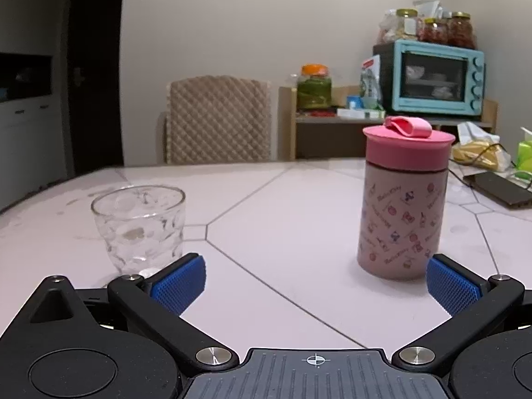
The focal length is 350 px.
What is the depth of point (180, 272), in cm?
11.4
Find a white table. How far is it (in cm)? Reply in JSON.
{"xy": [305, 200], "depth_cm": 54.3}
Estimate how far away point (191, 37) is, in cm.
133.7
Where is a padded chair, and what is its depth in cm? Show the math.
Location: (217, 119)
Endpoints: (165, 120), (274, 119)
Span in pixels = √((274 − 165)² + (120 − 119)²) = 109 px
Real span ≈ 43.3 cm
Depth = focal length × real span / span in pixels = 350 × 43.3 / 109 = 139.0 cm
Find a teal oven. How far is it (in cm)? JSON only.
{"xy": [434, 78], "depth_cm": 134.3}
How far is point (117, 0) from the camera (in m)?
2.33
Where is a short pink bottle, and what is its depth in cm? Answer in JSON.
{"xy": [402, 219], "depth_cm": 30.8}
